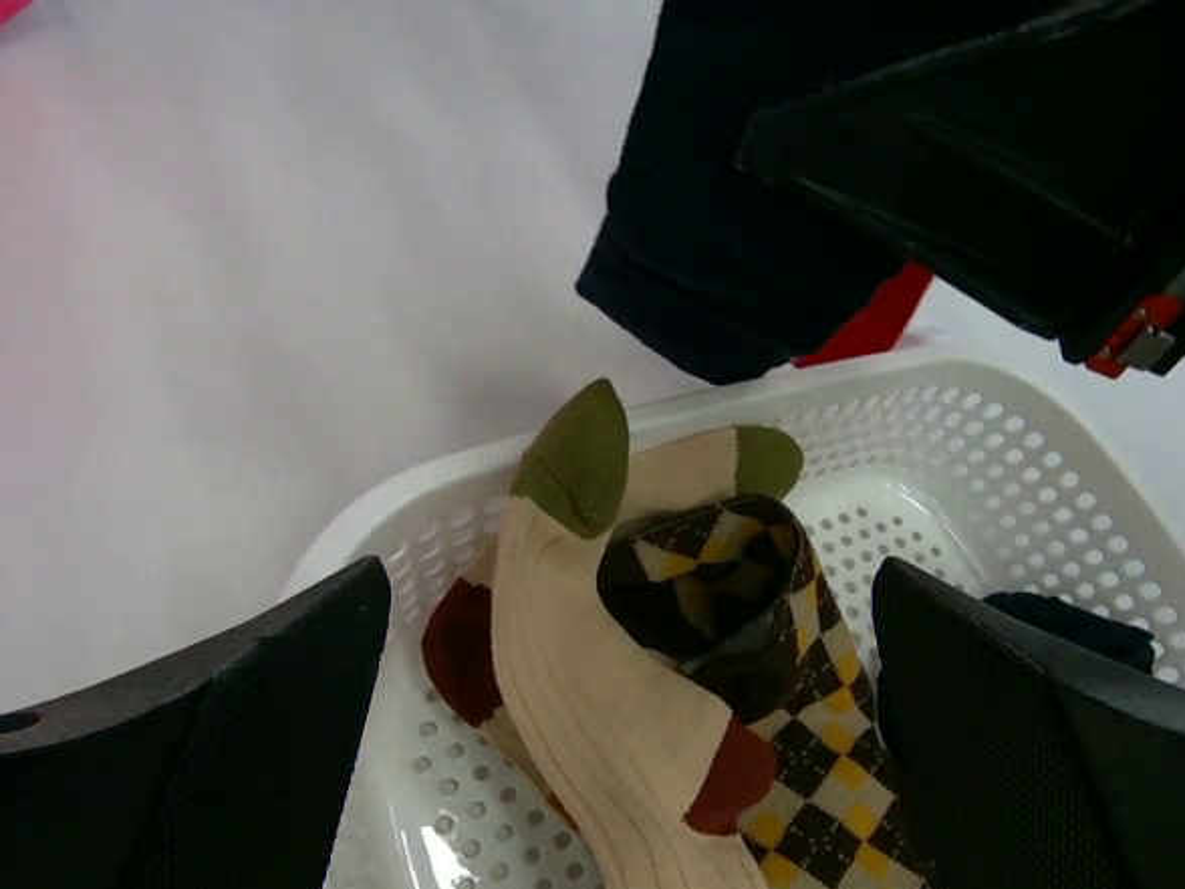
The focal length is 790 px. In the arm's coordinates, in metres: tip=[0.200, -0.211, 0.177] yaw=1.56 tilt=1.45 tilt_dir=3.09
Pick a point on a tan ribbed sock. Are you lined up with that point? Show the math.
Tan ribbed sock: pixel (603, 708)
Where the gripper would land if lowered vertically: (525, 720)
Gap right in the image: about 0.028 m
Gap up in the image: about 0.011 m
Image right, in the arm's axes = (cos(yaw), sin(yaw)) = (cos(1.56), sin(1.56)) = (0.011, 1.000)
Image up, in the arm's axes = (-sin(yaw), cos(yaw)) = (-1.000, 0.011)
Move = gap right * image right + gap up * image up = 0.028 * (0.011, 1.000) + 0.011 * (-1.000, 0.011) = (-0.011, 0.028) m
New position = tip + move = (0.200, -0.211) + (-0.011, 0.028) = (0.189, -0.183) m
Distance to move = sqrt((-0.011)^2 + 0.028^2) = 0.030 m
Lined up (within 0.02 m)? 0.030 >= 0.02, so no
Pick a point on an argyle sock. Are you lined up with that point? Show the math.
Argyle sock: pixel (827, 767)
Where the gripper would land if lowered vertically: (525, 720)
Gap right in the image: about 0.121 m
Gap up in the image: about 0.004 m
Image right, in the arm's axes = (cos(yaw), sin(yaw)) = (cos(1.56), sin(1.56)) = (0.011, 1.000)
Image up, in the arm's axes = (-sin(yaw), cos(yaw)) = (-1.000, 0.011)
Move = gap right * image right + gap up * image up = 0.121 * (0.011, 1.000) + 0.004 * (-1.000, 0.011) = (-0.003, 0.121) m
New position = tip + move = (0.200, -0.211) + (-0.003, 0.121) = (0.197, -0.090) m
Distance to move = sqrt((-0.003)^2 + 0.121^2) = 0.121 m
Lined up (within 0.02 m)? 0.121 >= 0.02, so no
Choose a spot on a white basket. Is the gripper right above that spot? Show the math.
White basket: pixel (950, 456)
Where the gripper would land if lowered vertically: (525, 720)
Gap right in the image: about 0.203 m
Gap up in the image: about 0.153 m
Image right, in the arm's axes = (cos(yaw), sin(yaw)) = (cos(1.56), sin(1.56)) = (0.011, 1.000)
Image up, in the arm's axes = (-sin(yaw), cos(yaw)) = (-1.000, 0.011)
Move = gap right * image right + gap up * image up = 0.203 * (0.011, 1.000) + 0.153 * (-1.000, 0.011) = (-0.151, 0.205) m
New position = tip + move = (0.200, -0.211) + (-0.151, 0.205) = (0.049, -0.006) m
Distance to move = sqrt((-0.151)^2 + 0.205^2) = 0.255 m
Lined up (within 0.02 m)? 0.255 >= 0.02, so no
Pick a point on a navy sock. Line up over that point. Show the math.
Navy sock: pixel (706, 222)
Where the gripper would land if lowered vertically: (525, 720)
Gap right in the image: about 0.016 m
Gap up in the image: about 0.095 m
Image right, in the arm's axes = (cos(yaw), sin(yaw)) = (cos(1.56), sin(1.56)) = (0.011, 1.000)
Image up, in the arm's axes = (-sin(yaw), cos(yaw)) = (-1.000, 0.011)
Move = gap right * image right + gap up * image up = 0.016 * (0.011, 1.000) + 0.095 * (-1.000, 0.011) = (-0.095, 0.017) m
New position = tip + move = (0.200, -0.211) + (-0.095, 0.017) = (0.105, -0.194) m
Distance to move = sqrt((-0.095)^2 + 0.017^2) = 0.097 m
Lined up already (within 0.02 m)? 0.097 >= 0.02, so no
